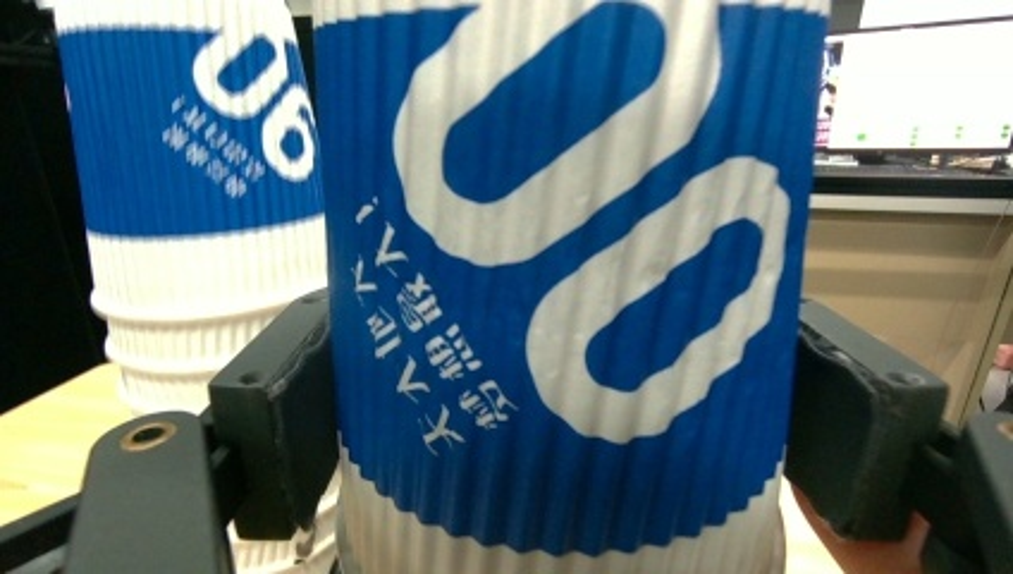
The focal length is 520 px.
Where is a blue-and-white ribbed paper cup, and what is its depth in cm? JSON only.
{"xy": [567, 139], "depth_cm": 4.6}
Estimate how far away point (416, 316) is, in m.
0.05
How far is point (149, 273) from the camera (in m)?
0.14
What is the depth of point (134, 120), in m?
0.13
